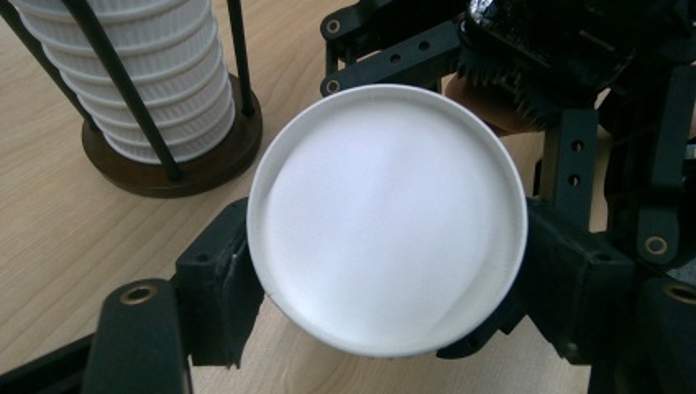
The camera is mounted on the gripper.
Prompt: Which of the point at (618, 371) and the point at (143, 242) is at the greater distance from the camera?
Response: The point at (143, 242)

Prompt: Along the viewing direction, how far away is the point at (222, 135), in centimetres?
Response: 21.7cm

Prompt: Work out how far the point at (618, 371) is from the point at (373, 247). Answer in centimetres.
Response: 4.9cm

Prompt: How far into the scene is the point at (373, 247), counting from the camera, in centimetres?
Response: 7.0cm

Prompt: what is distance of the point at (557, 73) to the camera
Answer in centimetres.
Response: 9.7cm

